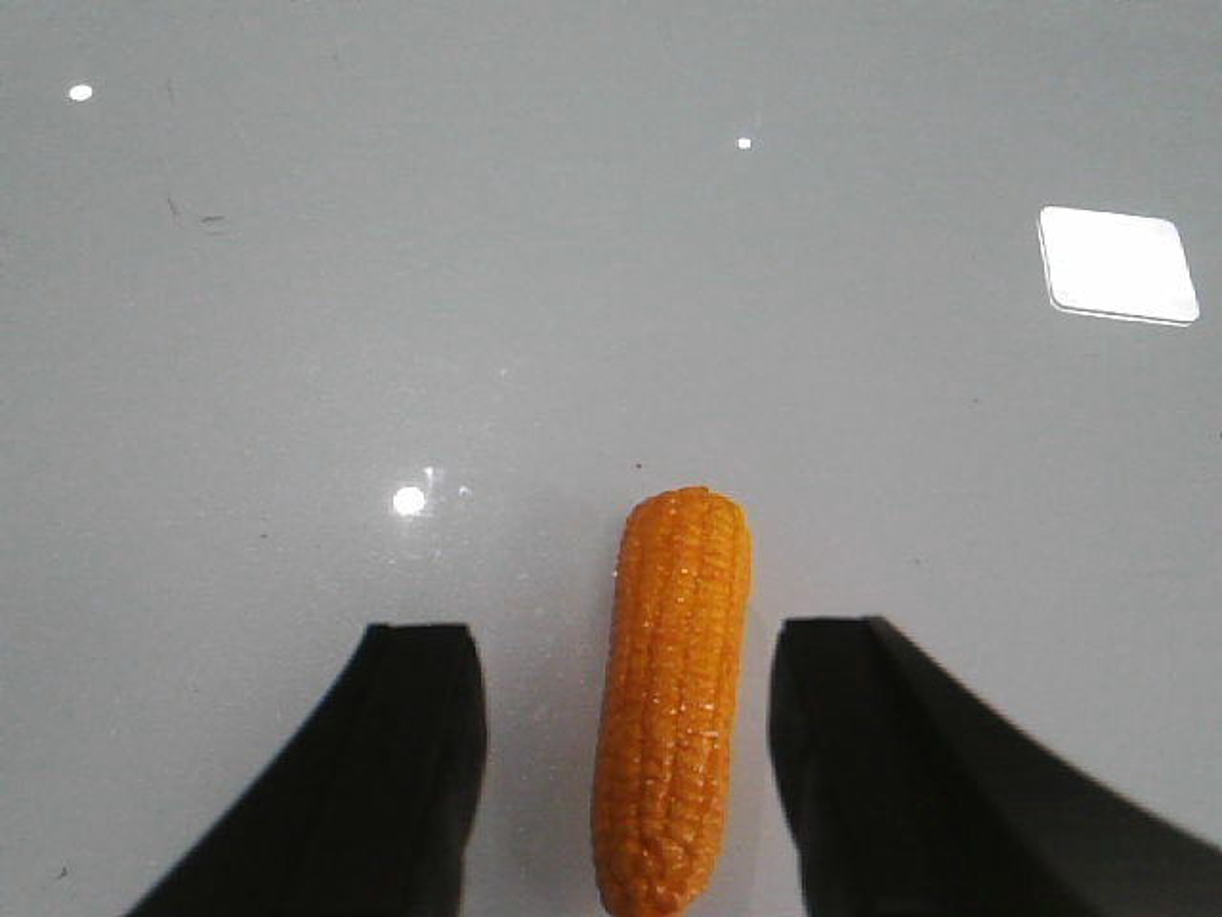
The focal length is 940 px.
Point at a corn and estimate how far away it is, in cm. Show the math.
Location: (684, 553)
Edge pixels: (604, 696), (733, 709)
Size in pixels = √((733 - 604)² + (709 - 696)²) = 130 px
Actual size ≈ 3.8 cm
Depth = focal length · actual size / size in pixels = 940 · 3.8 / 130 = 27.5 cm
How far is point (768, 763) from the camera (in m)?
0.302
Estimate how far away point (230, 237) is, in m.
0.432
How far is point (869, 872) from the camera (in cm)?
7.9
